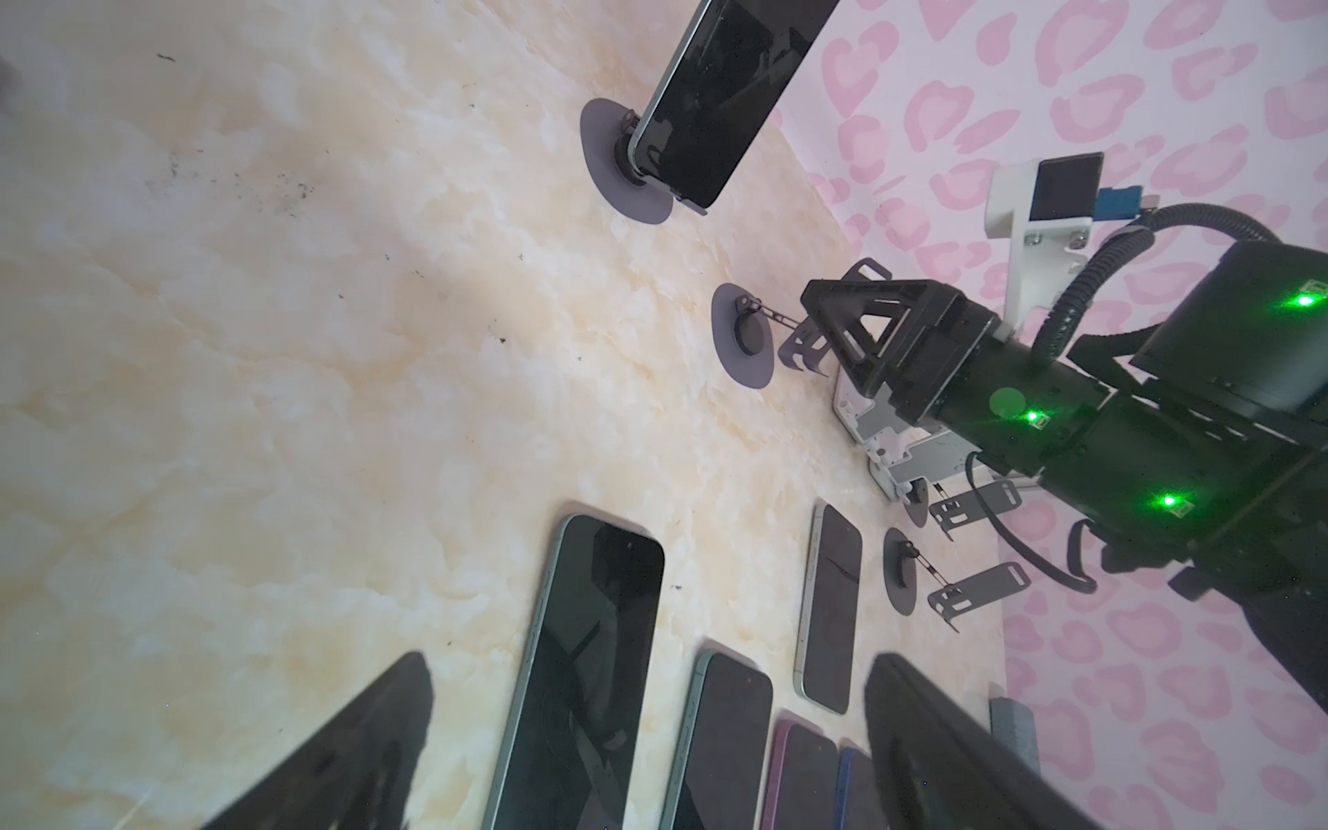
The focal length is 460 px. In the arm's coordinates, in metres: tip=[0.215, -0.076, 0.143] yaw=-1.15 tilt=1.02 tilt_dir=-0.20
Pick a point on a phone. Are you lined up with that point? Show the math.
Phone: at (569, 739)
Spot straight below the gripper: (421, 620)
Gap right in the image ≈ 0.070 m
Gap up in the image ≈ -0.052 m
Image right, in the arm's axes = (cos(yaw), sin(yaw)) = (cos(-1.15), sin(-1.15)) = (0.408, -0.913)
Image up, in the arm's axes = (-sin(yaw), cos(yaw)) = (0.913, 0.408)
Move = gap right × image right + gap up × image up = 0.070 × (0.408, -0.913) + (-0.052) × (0.913, 0.408) = (-0.019, -0.085) m
Target = tip + move = (0.215, -0.076) + (-0.019, -0.085) = (0.196, -0.161) m
Length of the move = √((-0.019)² + (-0.085)²) = 0.087 m
Lined up (within 0.02 m)? 0.087 ≥ 0.02, so no
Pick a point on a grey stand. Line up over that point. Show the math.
Grey stand: at (638, 200)
Spot straight below the gripper: (421, 620)
Gap right in the image ≈ 0.109 m
Gap up in the image ≈ 0.250 m
Image right, in the arm's axes = (cos(yaw), sin(yaw)) = (cos(-1.15), sin(-1.15)) = (0.408, -0.913)
Image up, in the arm's axes = (-sin(yaw), cos(yaw)) = (0.913, 0.408)
Move = gap right × image right + gap up × image up = 0.109 × (0.408, -0.913) + 0.250 × (0.913, 0.408) = (0.273, 0.002) m
Target = tip + move = (0.215, -0.076) + (0.273, 0.002) = (0.488, -0.074) m
Length of the move = √(0.273² + 0.002²) = 0.273 m
Lined up before the move (within 0.02 m)? 0.273 ≥ 0.02, so no
